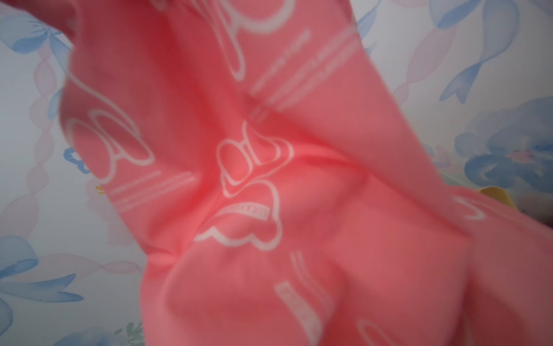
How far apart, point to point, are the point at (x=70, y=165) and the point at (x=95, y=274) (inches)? around 8.0in
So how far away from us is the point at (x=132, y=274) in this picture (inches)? around 15.8in
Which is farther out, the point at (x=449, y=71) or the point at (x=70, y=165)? the point at (x=70, y=165)
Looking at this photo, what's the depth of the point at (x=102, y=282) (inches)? around 15.0in
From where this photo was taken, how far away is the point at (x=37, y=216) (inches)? around 13.5in
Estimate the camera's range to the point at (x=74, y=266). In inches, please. around 14.4in
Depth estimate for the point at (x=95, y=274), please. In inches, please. around 14.8in
